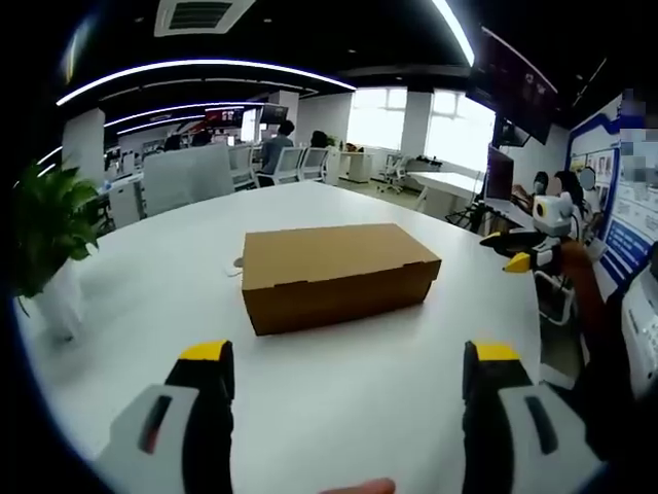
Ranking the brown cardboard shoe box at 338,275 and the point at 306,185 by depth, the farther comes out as the point at 306,185.
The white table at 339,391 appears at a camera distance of 22 centimeters.
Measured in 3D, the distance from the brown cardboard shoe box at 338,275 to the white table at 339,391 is 14 centimeters.
